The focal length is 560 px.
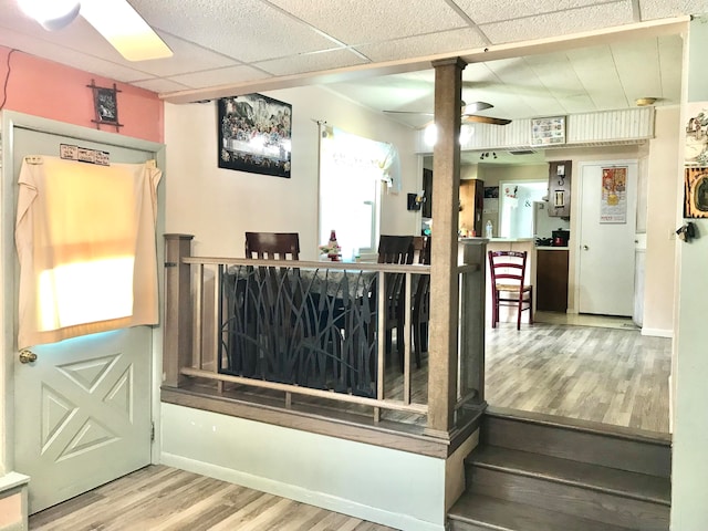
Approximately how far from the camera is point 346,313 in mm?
3025

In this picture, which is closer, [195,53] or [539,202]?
[195,53]

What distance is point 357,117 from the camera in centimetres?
609

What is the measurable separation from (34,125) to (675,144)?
5.70m

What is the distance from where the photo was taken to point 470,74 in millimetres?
4676

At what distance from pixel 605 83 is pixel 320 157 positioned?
2641mm

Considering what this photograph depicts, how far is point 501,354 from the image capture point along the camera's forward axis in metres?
4.82

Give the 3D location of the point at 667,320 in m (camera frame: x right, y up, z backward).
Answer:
(3.25, -0.57, -5.79)

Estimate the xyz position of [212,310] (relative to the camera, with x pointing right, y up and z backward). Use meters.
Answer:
(-1.02, -0.32, -4.04)

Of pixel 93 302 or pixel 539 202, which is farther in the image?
pixel 539 202

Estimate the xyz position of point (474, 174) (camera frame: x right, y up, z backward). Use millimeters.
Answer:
(2087, 1587, -9727)

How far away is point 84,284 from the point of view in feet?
9.66

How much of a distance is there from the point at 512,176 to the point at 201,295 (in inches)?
307

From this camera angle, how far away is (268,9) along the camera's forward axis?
219 centimetres

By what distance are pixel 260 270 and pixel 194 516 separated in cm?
136

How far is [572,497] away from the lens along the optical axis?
106 inches

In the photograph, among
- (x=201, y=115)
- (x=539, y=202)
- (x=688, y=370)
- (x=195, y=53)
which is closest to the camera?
(x=688, y=370)

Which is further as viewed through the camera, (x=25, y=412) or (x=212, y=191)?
(x=212, y=191)

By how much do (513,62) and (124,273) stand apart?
3192mm

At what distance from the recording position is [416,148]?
742 centimetres

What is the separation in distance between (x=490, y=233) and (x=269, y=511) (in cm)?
766

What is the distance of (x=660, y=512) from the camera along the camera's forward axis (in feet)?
8.21

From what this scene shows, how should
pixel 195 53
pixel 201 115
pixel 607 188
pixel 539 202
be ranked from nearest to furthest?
pixel 195 53 → pixel 201 115 → pixel 607 188 → pixel 539 202
